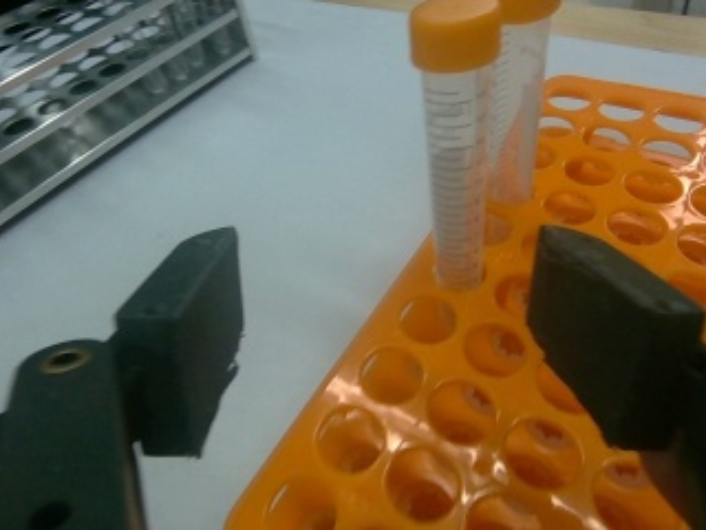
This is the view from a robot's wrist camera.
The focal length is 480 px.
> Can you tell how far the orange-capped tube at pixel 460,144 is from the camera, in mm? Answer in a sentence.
The z-distance from the camera to the orange-capped tube at pixel 460,144 is 123mm.
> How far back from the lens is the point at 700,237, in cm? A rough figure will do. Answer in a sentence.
From the viewpoint of this photo, the point at 700,237 is 16cm away.
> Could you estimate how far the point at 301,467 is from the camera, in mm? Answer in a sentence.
The estimated depth of the point at 301,467 from the camera is 129mm.
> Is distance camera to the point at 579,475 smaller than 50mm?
No
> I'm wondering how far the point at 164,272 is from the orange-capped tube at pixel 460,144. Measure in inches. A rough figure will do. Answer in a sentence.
The real-world distance between the orange-capped tube at pixel 460,144 and the point at 164,272 is approximately 3in.
